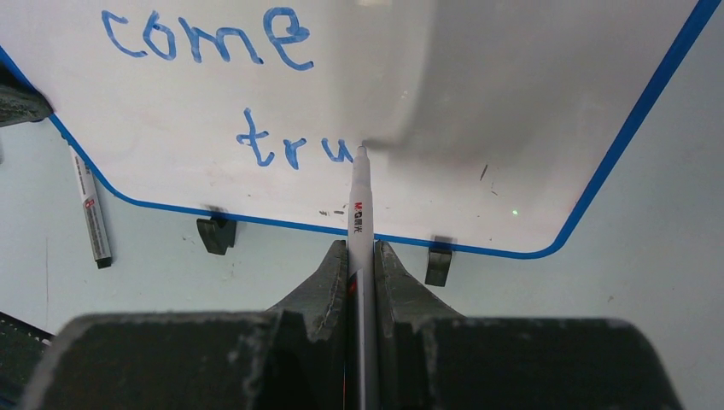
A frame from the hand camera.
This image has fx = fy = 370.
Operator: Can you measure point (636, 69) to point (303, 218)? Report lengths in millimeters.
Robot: About 185 mm
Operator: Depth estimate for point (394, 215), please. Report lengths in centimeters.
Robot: About 22.0 cm
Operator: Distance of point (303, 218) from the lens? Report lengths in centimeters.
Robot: About 24.0 cm
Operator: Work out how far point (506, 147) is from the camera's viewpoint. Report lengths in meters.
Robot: About 0.169 m
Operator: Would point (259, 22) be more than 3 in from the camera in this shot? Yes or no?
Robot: Yes
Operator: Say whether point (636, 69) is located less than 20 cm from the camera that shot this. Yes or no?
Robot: Yes
